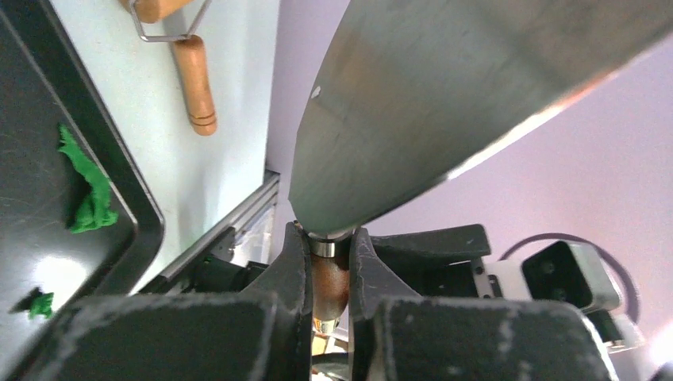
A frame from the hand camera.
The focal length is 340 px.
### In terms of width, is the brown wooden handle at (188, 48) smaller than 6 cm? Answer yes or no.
yes

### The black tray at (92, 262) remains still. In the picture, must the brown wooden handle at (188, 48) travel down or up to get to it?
down

